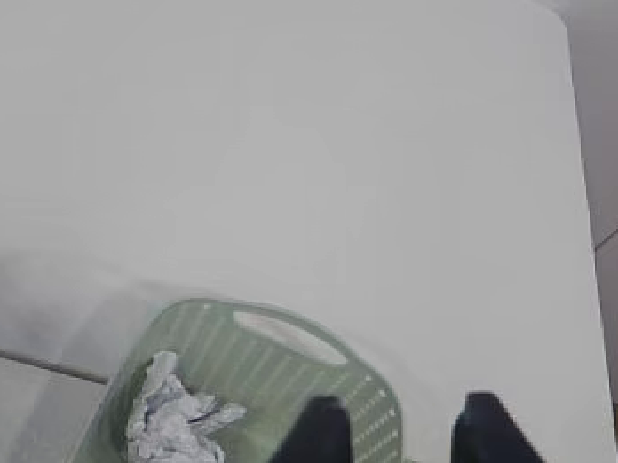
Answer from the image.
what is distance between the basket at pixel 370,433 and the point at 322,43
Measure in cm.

39.6

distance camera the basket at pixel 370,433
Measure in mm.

486

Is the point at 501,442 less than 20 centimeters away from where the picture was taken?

Yes

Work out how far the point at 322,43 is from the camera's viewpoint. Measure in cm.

76.7

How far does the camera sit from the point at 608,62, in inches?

40.0

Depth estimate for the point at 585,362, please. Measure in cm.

67.2

